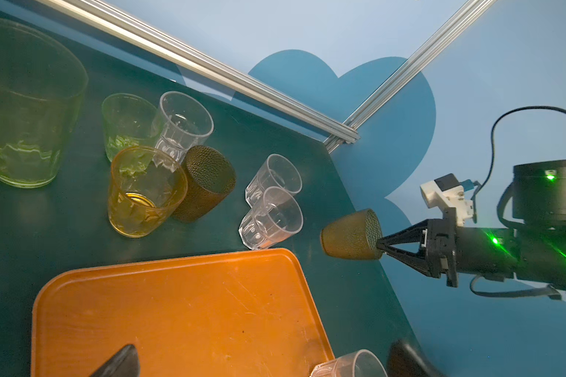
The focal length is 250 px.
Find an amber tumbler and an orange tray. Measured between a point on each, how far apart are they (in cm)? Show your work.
Amber tumbler: at (210, 171), depth ≈ 33.1 cm
Orange tray: at (217, 317), depth ≈ 33.9 cm
Gap across the image ≈ 18.5 cm
Depth gap = 33.9 - 33.1 = 0.8 cm
Straight-line distance = sqrt(gap across the image^2 + depth gap^2) = sqrt(18.5^2 + 0.8^2) = 18.5 cm
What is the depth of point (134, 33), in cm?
42.2
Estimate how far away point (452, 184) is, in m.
0.360
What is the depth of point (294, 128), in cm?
76.7
